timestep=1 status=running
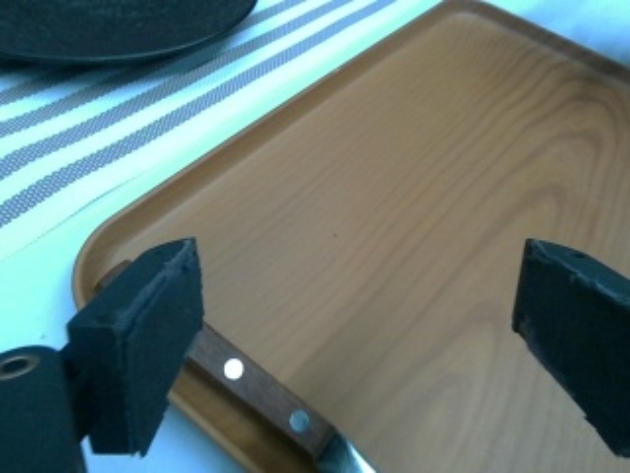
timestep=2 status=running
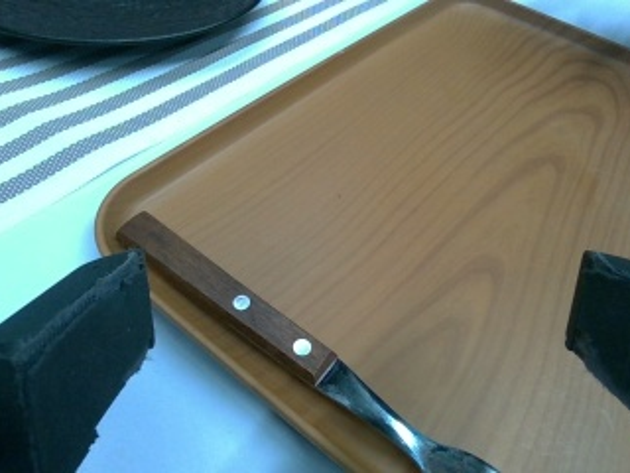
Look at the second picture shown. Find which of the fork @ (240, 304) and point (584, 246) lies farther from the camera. point (584, 246)
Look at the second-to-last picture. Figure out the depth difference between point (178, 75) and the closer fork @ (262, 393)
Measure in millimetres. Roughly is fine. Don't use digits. one hundred fifteen millimetres
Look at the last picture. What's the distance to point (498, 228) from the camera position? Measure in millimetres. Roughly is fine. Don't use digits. two hundred six millimetres
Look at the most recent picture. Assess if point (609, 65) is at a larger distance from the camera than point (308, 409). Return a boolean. true
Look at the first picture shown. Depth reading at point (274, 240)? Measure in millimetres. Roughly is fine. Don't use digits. one hundred eighty-seven millimetres
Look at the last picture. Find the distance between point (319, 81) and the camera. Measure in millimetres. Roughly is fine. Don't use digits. two hundred sixty millimetres
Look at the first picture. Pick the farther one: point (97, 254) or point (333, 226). point (333, 226)
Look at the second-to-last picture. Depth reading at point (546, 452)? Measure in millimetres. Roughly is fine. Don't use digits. one hundred fifty-one millimetres
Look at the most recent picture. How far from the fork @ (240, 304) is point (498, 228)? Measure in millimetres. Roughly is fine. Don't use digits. one hundred thirty millimetres
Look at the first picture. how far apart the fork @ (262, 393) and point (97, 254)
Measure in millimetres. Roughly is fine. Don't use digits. eighty-five millimetres
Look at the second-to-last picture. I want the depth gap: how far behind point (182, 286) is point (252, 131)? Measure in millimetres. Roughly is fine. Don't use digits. one hundred twenty-eight millimetres
